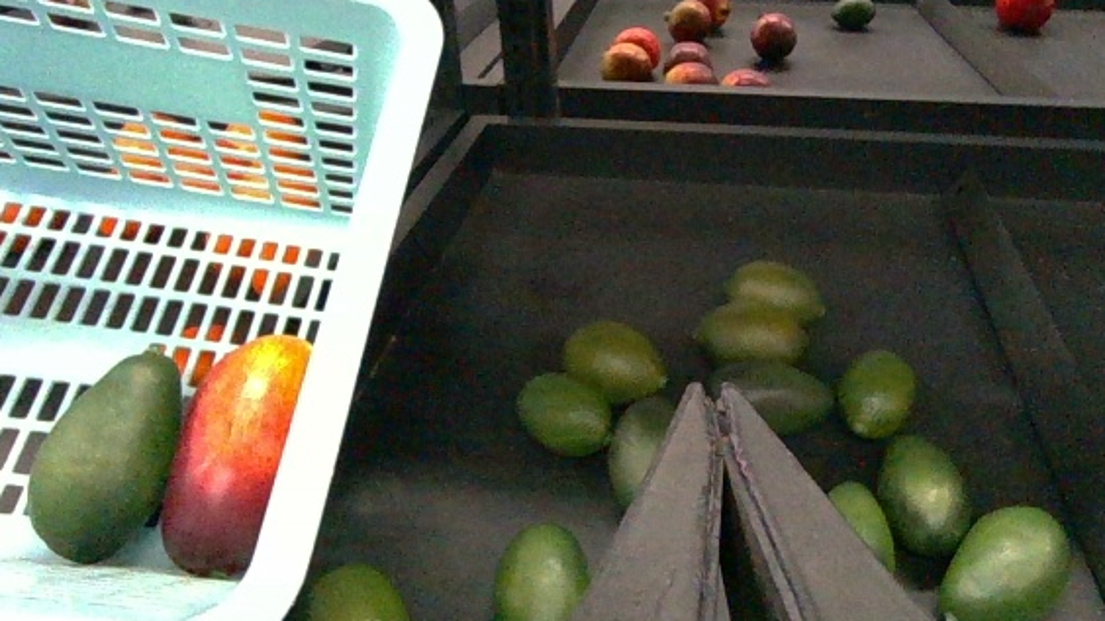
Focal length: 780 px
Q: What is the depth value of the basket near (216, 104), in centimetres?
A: The depth is 41.6 centimetres.
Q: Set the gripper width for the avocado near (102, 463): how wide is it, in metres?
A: Maybe 0.060 metres.
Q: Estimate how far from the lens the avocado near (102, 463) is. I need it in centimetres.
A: I'd estimate 37.1 centimetres.
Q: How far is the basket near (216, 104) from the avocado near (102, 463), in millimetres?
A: I get 187 millimetres.
